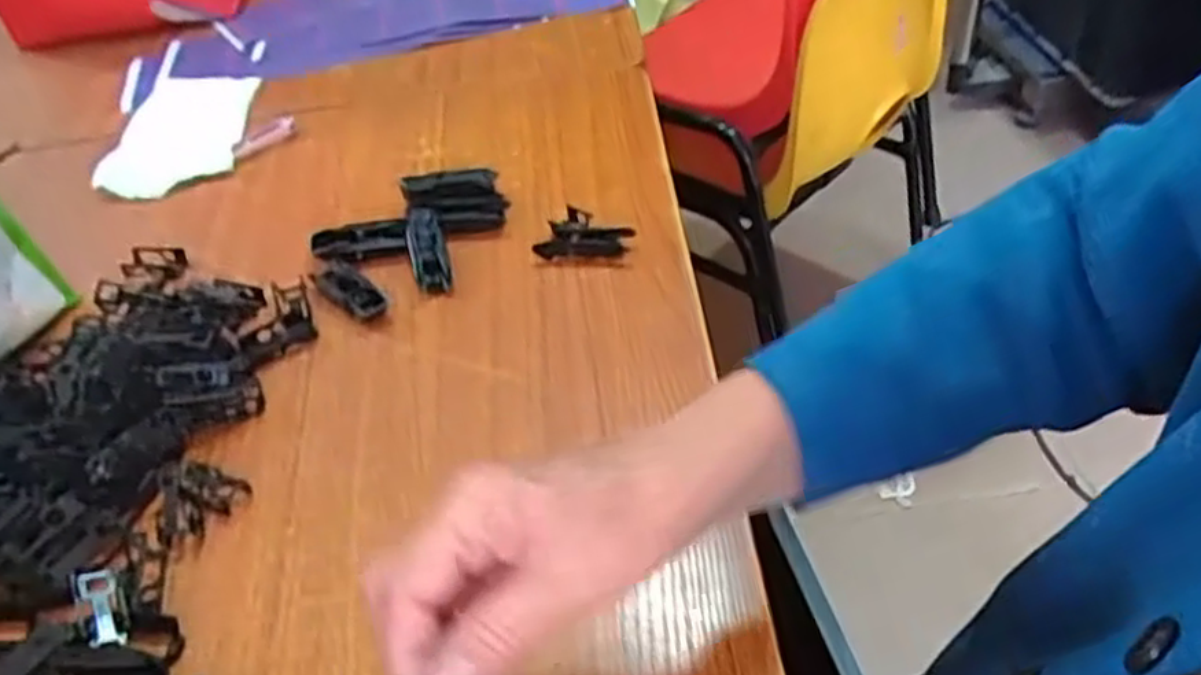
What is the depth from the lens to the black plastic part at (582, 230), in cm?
60.0
